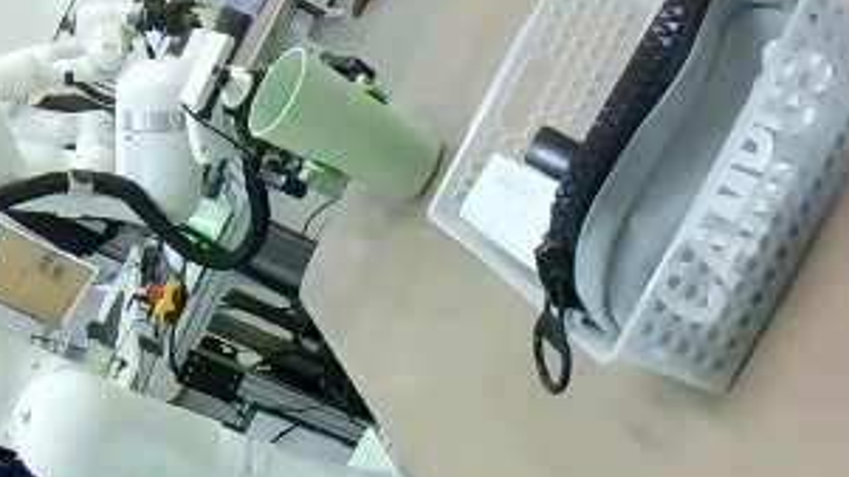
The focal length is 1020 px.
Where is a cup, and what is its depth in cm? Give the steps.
Position in the image: (314, 114)
Endpoints: (330, 167), (364, 89)
Size in pixels = sqrt((364 - 330)^2 + (167 - 89)^2) = 85 px
Real size ≈ 7.7 cm
Distance = focal length * real size / size in pixels = 1020 * 7.7 / 85 = 92.4 cm
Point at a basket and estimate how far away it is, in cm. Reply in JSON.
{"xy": [802, 122], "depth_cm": 43.3}
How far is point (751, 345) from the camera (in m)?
0.46
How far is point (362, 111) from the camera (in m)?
0.91
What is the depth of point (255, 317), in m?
2.43
